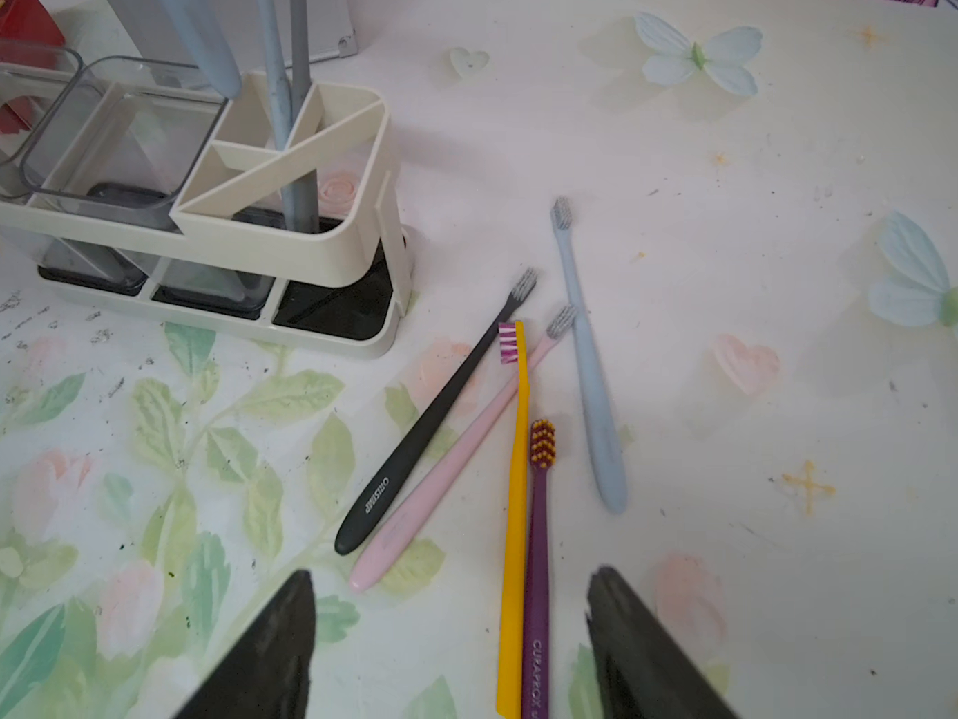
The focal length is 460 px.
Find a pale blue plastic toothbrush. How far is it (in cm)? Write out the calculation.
Pixel: (604, 444)
Opposite edges: (556, 199), (617, 513)
Size in pixels = √((617 - 556)² + (513 - 199)²) = 320 px
Actual size ≈ 18.6 cm
Depth = focal length × actual size / size in pixels = 460 × 18.6 / 320 = 26.7 cm
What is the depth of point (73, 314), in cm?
29.5
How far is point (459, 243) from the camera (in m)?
0.31
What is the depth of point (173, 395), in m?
0.27
